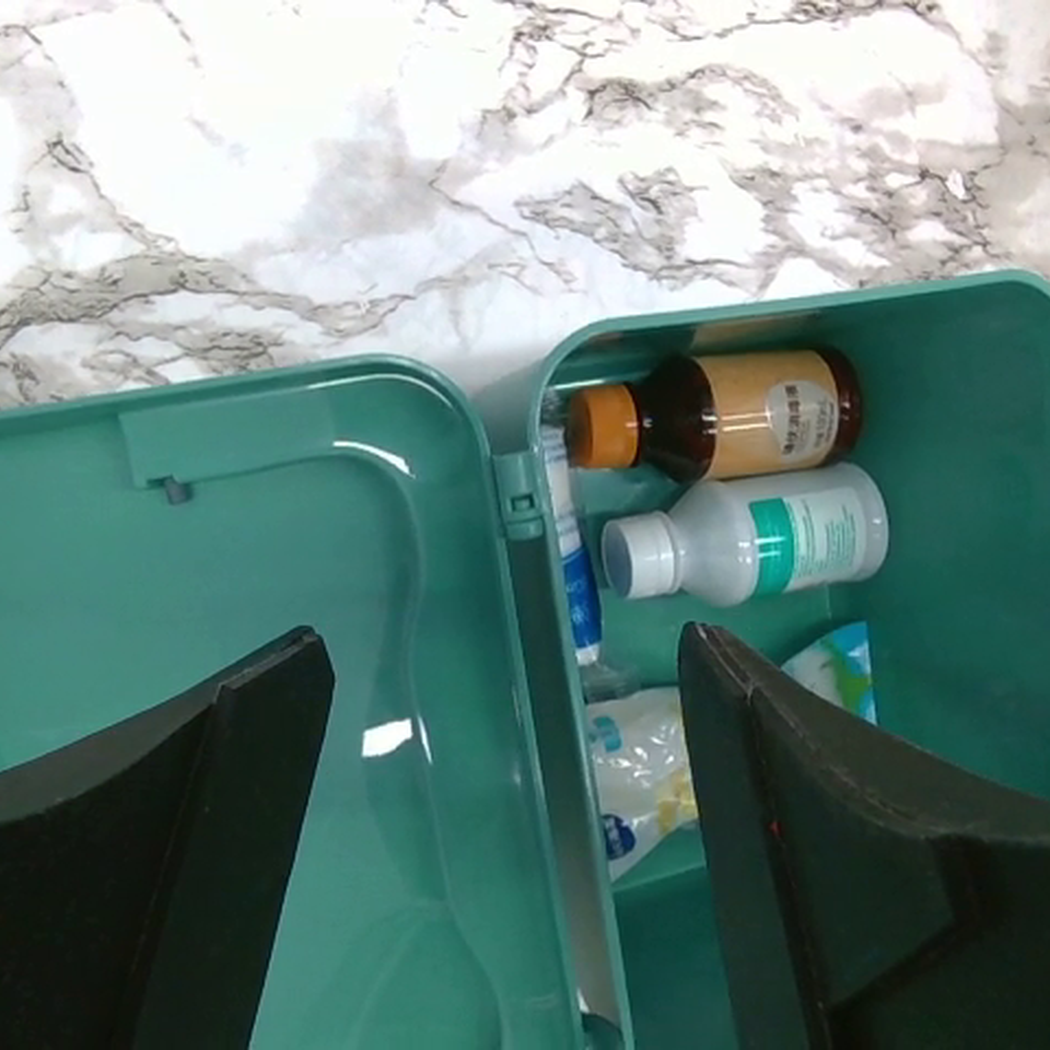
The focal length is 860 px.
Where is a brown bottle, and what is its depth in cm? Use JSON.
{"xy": [738, 414], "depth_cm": 28.7}
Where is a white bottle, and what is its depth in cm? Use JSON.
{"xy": [782, 534], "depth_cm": 29.5}
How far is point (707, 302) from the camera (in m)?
0.33
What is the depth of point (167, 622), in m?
0.21
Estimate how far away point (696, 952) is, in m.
0.31
